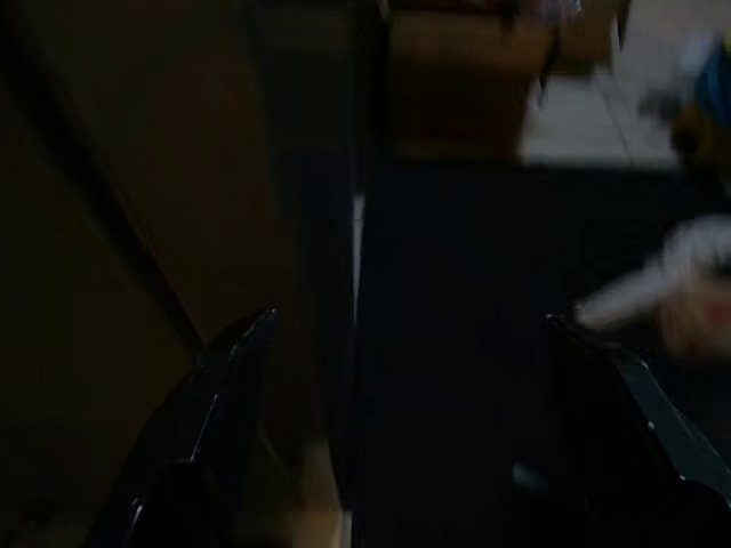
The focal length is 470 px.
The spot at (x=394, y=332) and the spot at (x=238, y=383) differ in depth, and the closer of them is the spot at (x=238, y=383).
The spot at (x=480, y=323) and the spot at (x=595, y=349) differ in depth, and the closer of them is the spot at (x=595, y=349).
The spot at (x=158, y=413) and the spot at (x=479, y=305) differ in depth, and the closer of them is the spot at (x=158, y=413).
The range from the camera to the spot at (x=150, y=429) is 7.2 centimeters.
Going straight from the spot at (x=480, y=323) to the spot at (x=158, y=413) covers 90.5 centimeters.
